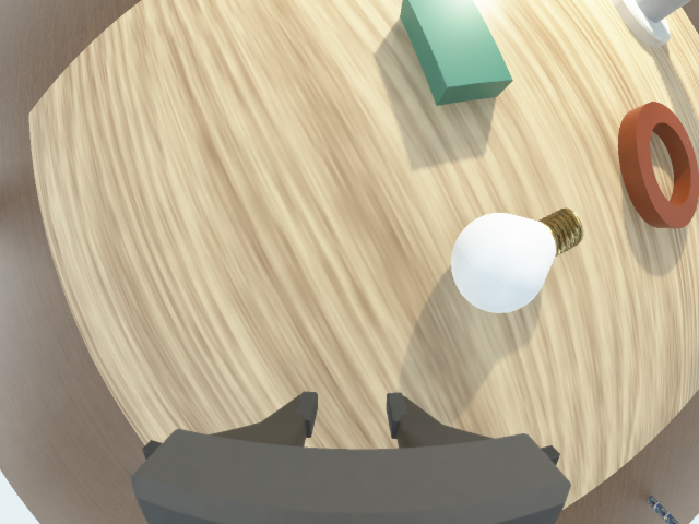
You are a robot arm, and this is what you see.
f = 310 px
the block ahead of fingertips along the tool axis:
5 cm
pixel (x=590, y=190) forward separation from the jaw tips along the gripper's axis:
8 cm
lateral gap from the fingertips to the bulb:
right 8 cm
the roll of tape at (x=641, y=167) left-right relation to gripper:
right
the roll of tape forward distance from tips along the gripper's axis:
5 cm
